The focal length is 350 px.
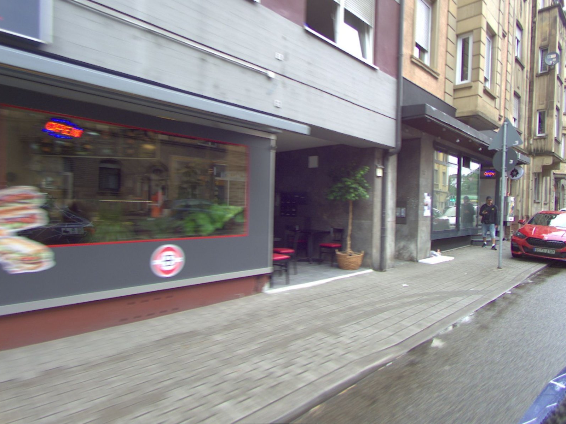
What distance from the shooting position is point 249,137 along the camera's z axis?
5.14 meters

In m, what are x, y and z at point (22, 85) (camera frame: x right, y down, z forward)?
(-2.45, -1.15, 3.27)

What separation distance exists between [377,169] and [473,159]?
20.5 ft

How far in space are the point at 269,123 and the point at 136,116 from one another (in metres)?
1.56

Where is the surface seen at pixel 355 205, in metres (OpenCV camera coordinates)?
(1.69, -0.16, 8.19)

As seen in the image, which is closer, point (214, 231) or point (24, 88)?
point (24, 88)

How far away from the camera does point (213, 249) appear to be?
482 centimetres

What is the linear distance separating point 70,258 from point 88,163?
23.0ft

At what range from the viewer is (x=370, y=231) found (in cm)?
792

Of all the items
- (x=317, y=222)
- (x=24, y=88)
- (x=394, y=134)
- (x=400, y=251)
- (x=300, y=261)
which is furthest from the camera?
(x=400, y=251)

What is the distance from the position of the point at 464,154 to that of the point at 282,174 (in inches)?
276

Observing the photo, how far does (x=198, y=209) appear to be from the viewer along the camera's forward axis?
493 cm

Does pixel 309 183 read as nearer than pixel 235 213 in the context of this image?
No

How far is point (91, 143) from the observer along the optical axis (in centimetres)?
702

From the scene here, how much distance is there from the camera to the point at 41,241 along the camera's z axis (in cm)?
339

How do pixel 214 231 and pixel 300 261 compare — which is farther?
pixel 300 261

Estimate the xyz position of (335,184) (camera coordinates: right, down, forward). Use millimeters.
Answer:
(1163, -589, 7749)

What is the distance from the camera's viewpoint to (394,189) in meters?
9.52

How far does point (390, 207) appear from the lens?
8104 millimetres

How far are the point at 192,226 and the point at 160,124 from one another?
4.47 feet

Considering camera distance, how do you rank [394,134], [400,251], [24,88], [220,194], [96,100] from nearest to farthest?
[24,88], [96,100], [220,194], [394,134], [400,251]

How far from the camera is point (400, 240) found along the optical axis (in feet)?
31.7

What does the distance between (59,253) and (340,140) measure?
17.7 feet
